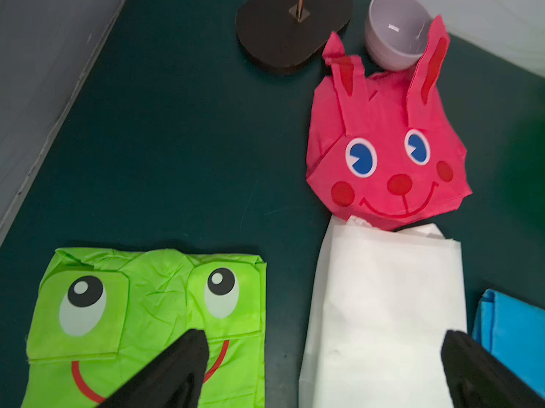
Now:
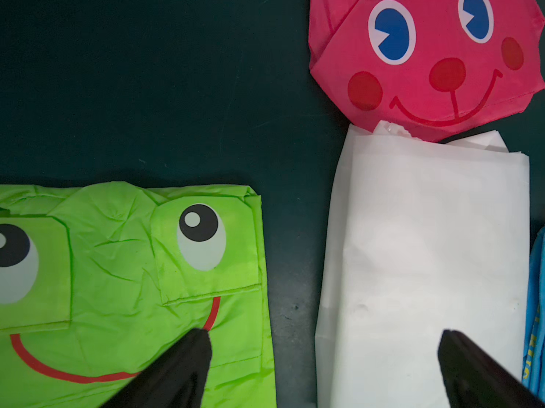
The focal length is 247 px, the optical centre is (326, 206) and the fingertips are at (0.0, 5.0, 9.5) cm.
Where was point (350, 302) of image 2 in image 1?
[326, 347]
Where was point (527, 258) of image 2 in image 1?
[464, 320]
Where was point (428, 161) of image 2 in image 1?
[385, 244]
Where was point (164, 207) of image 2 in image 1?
[199, 268]
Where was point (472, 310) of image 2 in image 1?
[420, 360]
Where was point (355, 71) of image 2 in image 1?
[336, 181]
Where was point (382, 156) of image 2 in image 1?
[351, 240]
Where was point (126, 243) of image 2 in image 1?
[168, 293]
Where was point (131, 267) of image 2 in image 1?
[169, 312]
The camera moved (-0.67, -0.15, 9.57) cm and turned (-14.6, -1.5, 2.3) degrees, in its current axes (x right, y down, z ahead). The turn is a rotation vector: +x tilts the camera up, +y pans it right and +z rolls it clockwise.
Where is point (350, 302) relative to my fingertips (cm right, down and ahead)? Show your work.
Same point in image 1: (326, 347)
Lens distortion: small, but non-square pixels can throw off triangulation
Depth by eye ≈ 19.7 cm
Right of the camera ≈ 1.9 cm
Down from the camera ≈ 7.2 cm
Offset = (right, down, depth) - fingertips = (1.9, 7.2, 19.7) - (0.0, 5.0, 9.5) = (1.9, 2.2, 10.2) cm
Between the fingers? no
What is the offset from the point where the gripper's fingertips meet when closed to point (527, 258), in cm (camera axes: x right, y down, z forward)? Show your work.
Same point in image 1: (464, 320)
Lens distortion: small
Corrected for the turn = (464, 320) rotated by (14.6, 1.5, -2.3) degrees = (465, 246)
Parallax in x = 465 - 527 = -62 px
Pixels from centre = 465 - 326 = 139 px
Depth = (focal length * move right - pixels from centre * move ahead) / parallax = (247 * (-0.67) - 139 * 9.57) / (-62) = (-165.49 - 1330.23) / (-62) = -1495.72 / (-62) = 24.1 cm
Right of the camera ≈ 19.6 cm
Down from the camera ≈ 4.8 cm
Offset = (right, down, depth) - fingertips = (19.6, 4.8, 24.1) - (0.0, 5.0, 9.5) = (19.6, -0.2, 14.6) cm
Between the fingers? no
